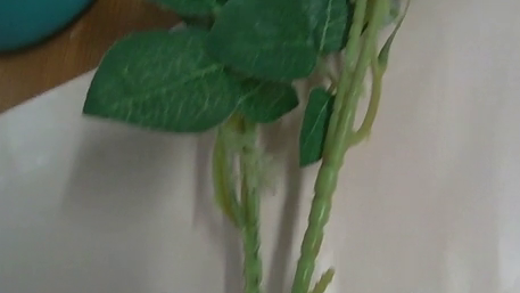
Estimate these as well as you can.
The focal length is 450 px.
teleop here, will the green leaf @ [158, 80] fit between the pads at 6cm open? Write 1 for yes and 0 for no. 1
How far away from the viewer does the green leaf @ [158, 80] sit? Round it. Approximately 11cm
